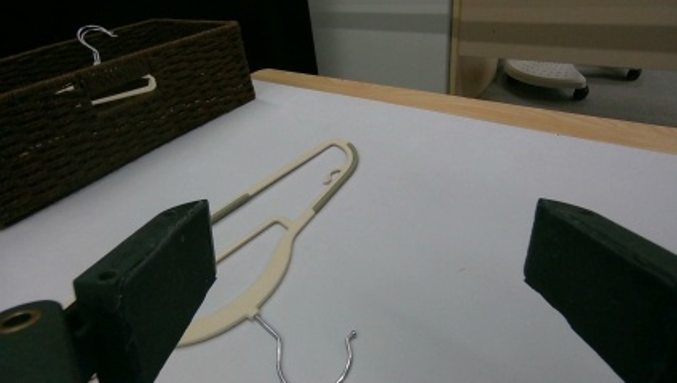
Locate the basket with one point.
120,102
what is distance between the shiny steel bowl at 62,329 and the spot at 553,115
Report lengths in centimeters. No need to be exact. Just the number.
Shiny steel bowl not found
